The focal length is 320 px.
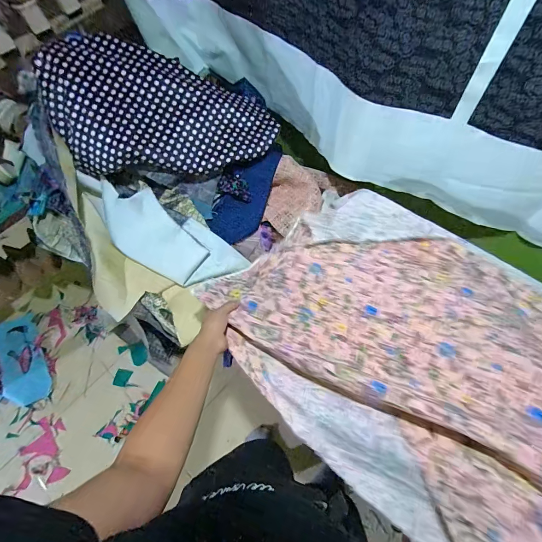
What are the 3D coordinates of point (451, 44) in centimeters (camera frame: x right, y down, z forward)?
(29.7, -37.1, 52.5)

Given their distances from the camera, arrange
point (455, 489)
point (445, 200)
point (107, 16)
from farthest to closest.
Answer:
point (107, 16), point (445, 200), point (455, 489)

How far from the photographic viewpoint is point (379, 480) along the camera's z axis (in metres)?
0.489

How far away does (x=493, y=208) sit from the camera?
0.732 m

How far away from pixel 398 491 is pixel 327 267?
38.1 cm

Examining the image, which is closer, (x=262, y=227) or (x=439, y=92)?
(x=439, y=92)

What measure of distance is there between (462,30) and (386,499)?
2.404 feet

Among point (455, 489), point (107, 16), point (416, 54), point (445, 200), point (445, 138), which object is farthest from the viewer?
point (107, 16)

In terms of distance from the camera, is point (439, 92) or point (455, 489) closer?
point (455, 489)

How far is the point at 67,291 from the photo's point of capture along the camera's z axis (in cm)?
146.6

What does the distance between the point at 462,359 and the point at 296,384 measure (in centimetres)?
26.6

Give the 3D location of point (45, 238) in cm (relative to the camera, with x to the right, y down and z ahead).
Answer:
(-64.2, -9.1, 91.0)

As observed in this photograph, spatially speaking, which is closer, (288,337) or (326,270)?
(288,337)

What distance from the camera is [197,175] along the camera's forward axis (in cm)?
78.0

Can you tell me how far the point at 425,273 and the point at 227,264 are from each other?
43.9 cm

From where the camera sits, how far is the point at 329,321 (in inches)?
22.41

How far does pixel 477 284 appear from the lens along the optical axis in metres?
0.595

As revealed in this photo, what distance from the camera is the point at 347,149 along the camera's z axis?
813 millimetres

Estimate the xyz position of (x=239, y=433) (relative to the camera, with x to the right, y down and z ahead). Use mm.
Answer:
(-125, 651, 1282)

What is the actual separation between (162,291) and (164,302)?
3.2 cm

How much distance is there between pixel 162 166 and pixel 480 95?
651 mm

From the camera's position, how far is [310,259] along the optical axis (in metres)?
0.651

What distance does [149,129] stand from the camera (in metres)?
0.720
